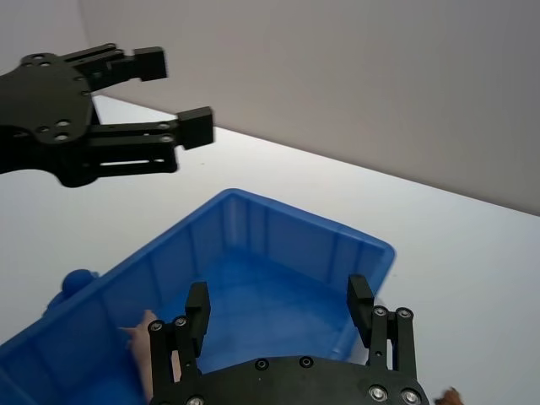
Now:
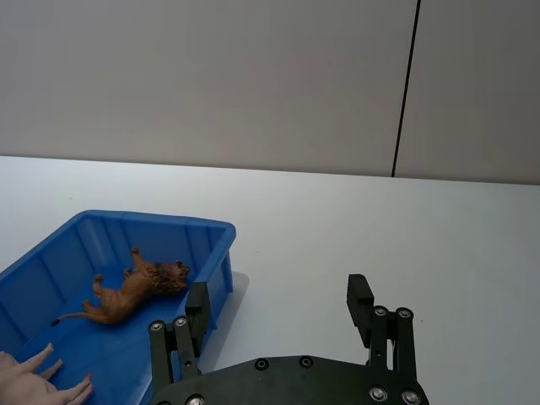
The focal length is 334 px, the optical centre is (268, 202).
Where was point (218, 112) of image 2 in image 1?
[369, 106]
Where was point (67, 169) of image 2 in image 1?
hidden
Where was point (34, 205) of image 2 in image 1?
hidden
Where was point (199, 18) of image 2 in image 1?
out of view
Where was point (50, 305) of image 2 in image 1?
[185, 275]
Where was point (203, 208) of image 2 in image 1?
[334, 207]
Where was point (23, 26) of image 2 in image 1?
out of view
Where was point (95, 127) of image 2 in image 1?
[237, 96]
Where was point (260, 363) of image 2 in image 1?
on the gripper
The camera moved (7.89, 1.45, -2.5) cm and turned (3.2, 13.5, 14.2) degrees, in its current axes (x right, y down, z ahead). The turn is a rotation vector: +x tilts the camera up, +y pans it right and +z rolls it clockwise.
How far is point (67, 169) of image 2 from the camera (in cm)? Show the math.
Match in image 1: hidden, so can't triangulate
Depth by eye ~ 61.4 cm
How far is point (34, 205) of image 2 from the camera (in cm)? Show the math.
Match in image 1: hidden, so can't triangulate
Depth by eye ~ 51.4 cm
